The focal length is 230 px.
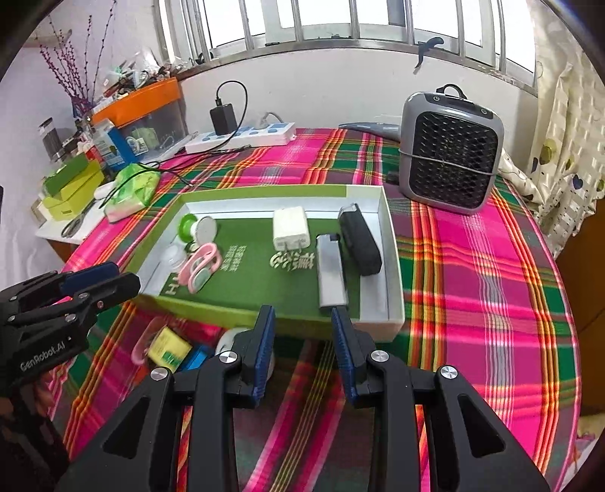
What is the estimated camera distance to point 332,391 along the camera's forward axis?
0.433 feet

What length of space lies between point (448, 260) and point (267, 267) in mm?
170

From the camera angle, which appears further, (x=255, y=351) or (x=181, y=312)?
(x=181, y=312)

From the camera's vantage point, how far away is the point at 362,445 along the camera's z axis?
0.341 ft

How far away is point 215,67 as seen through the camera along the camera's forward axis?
0.468 m

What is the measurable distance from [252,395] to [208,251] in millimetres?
171

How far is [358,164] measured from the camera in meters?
0.328

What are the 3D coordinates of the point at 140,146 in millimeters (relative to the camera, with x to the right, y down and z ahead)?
(-462, -309, 497)

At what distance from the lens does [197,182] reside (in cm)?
34.9

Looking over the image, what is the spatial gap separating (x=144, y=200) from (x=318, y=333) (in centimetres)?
34.8

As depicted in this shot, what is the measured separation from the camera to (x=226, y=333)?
148 millimetres

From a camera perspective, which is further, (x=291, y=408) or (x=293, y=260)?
(x=293, y=260)

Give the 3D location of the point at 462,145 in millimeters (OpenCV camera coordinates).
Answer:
(160, -108, 170)

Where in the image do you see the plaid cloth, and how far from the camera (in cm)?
[472,273], 17.5 cm

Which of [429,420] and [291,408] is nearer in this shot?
[429,420]

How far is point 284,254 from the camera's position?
21.6cm

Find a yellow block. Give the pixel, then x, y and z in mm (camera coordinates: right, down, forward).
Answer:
[168, 348], at (-91, 65, 131)

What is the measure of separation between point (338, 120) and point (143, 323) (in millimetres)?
604

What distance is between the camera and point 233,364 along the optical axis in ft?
0.242

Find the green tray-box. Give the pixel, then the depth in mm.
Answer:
(391, 265), 167 mm
